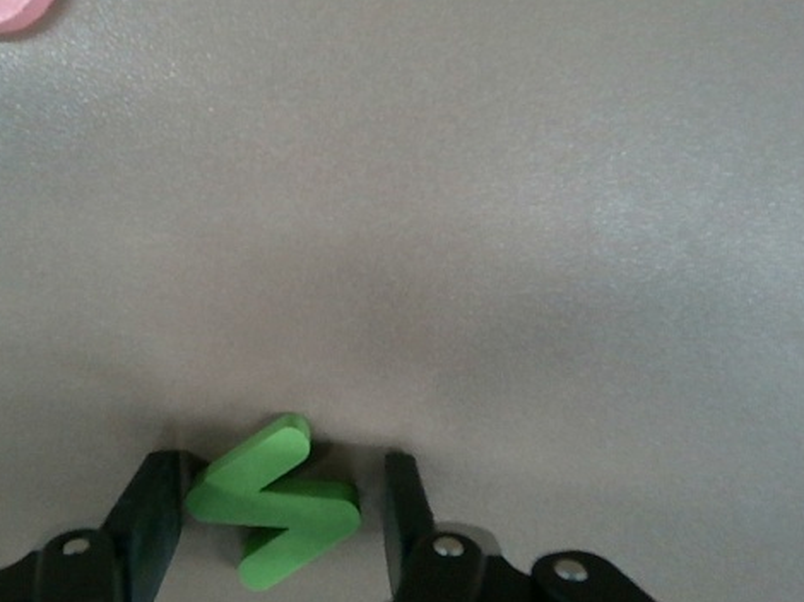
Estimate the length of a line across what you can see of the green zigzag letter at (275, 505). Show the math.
Actual size ≈ 3.1 cm
Edge pixels: (236, 447), (312, 559)
Size in pixels = sqrt((312 - 236)^2 + (559 - 447)^2) = 135 px
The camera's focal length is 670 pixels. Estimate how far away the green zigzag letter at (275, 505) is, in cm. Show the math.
Depth = focal length * actual size / size in pixels = 670 * 3.1 / 135 = 15.4 cm
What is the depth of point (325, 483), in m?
0.15
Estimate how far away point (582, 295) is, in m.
0.15
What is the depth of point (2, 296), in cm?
15.0
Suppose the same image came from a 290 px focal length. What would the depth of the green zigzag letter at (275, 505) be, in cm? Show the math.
Depth = focal length * actual size / size in pixels = 290 * 3.1 / 135 = 6.7 cm
